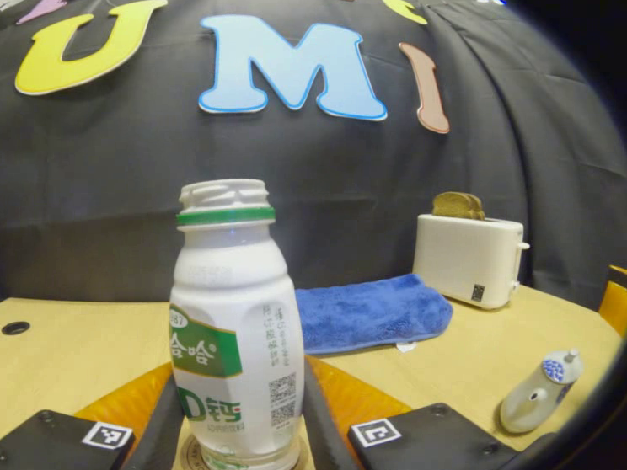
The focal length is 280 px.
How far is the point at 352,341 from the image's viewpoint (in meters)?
0.316

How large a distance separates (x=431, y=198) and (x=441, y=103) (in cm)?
33.1

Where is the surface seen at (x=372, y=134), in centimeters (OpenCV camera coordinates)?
(13.5, -23.6, 52.9)

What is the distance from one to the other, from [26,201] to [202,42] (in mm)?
495

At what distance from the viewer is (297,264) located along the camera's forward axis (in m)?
0.499

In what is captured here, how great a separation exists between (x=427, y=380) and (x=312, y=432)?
9.39 inches

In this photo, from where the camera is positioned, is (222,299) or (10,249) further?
(10,249)

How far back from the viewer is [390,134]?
1.803 feet

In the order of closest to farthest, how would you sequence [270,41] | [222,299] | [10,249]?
[222,299]
[10,249]
[270,41]

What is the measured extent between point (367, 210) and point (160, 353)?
462 mm

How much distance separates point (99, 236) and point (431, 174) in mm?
722

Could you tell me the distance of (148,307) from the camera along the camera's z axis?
396 mm

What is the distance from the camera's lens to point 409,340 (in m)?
0.337

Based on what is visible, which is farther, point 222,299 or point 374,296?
point 374,296

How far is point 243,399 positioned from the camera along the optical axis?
3.20 inches

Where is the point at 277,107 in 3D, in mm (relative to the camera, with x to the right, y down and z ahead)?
(-50, -266, 444)

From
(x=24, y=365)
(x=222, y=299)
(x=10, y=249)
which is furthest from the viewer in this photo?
(x=10, y=249)

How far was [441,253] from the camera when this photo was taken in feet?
1.700

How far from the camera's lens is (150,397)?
79 mm

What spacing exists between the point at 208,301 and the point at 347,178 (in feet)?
1.540

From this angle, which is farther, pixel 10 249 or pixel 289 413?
pixel 10 249

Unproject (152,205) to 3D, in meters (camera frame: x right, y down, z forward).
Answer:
(-0.258, -0.059, 0.382)

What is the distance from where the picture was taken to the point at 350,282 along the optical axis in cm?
55.5
